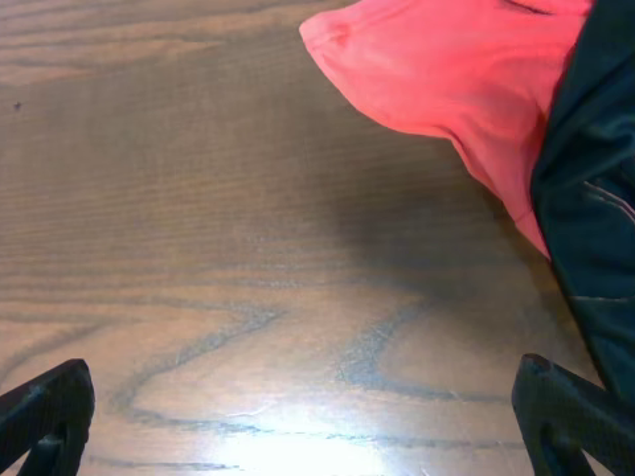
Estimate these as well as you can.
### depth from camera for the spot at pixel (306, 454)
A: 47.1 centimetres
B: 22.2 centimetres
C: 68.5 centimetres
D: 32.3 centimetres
B: 22.2 centimetres

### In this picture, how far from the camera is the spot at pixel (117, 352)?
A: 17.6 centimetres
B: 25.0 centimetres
B: 25.0 centimetres

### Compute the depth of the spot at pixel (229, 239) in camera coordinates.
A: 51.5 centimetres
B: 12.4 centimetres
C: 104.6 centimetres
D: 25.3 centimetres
D: 25.3 centimetres

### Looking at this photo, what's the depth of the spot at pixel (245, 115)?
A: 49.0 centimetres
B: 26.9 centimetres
B: 26.9 centimetres

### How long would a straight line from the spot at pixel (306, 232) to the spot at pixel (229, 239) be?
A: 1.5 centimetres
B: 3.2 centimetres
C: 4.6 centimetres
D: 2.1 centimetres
C: 4.6 centimetres

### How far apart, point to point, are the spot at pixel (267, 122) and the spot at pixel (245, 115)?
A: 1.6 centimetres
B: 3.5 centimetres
A: 1.6 centimetres

